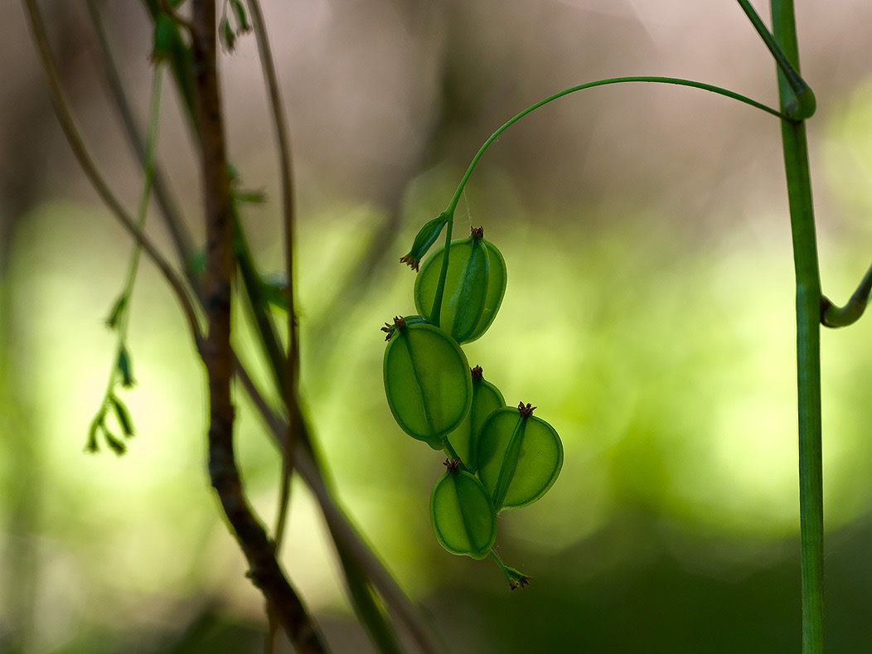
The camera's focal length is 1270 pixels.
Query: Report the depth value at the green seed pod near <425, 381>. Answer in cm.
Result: I'd say 19.7cm.
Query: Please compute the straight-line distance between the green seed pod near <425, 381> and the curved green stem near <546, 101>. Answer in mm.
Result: Best guess: 47mm.
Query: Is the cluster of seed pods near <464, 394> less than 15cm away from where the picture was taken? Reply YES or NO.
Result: NO
